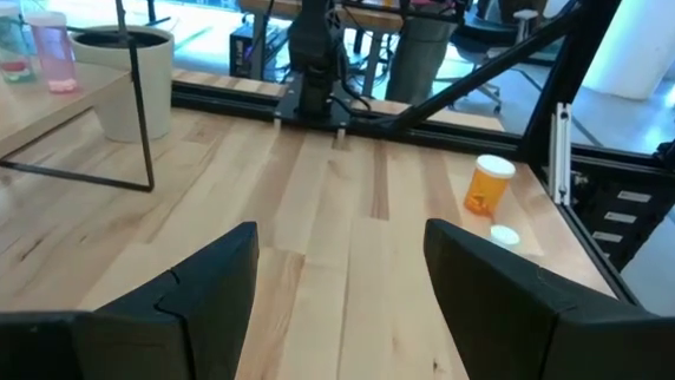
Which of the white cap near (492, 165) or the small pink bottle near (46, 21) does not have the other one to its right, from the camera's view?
the white cap

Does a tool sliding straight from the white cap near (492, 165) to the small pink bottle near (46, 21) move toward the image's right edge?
no

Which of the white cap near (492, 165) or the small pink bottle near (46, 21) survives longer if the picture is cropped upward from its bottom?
the small pink bottle

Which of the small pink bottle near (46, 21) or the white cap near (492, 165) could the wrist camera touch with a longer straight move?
the white cap

